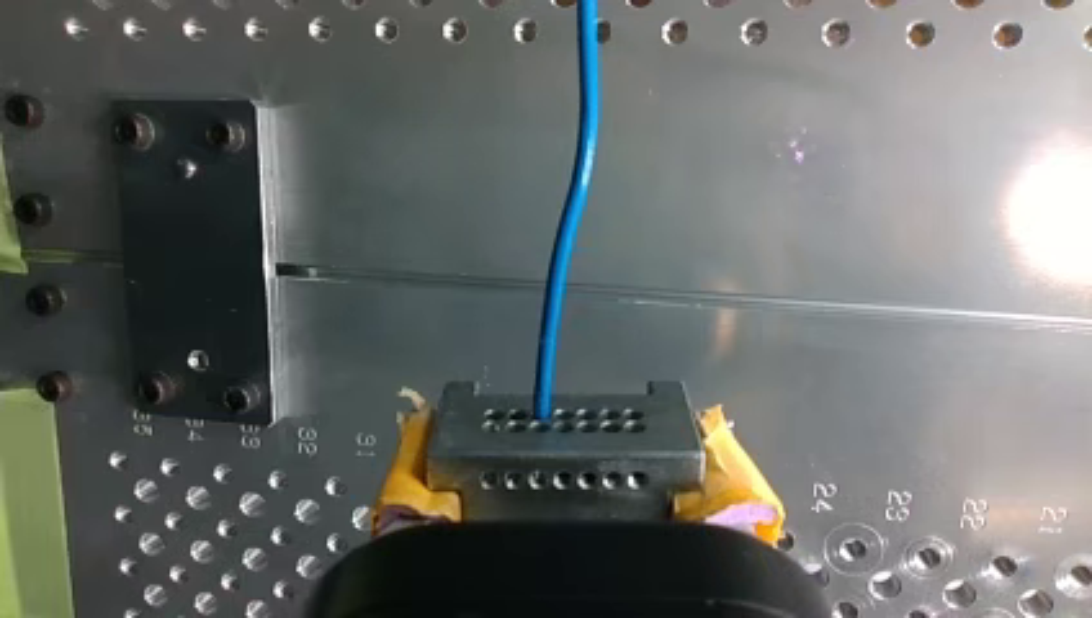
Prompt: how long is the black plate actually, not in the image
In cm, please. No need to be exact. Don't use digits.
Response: ten centimetres

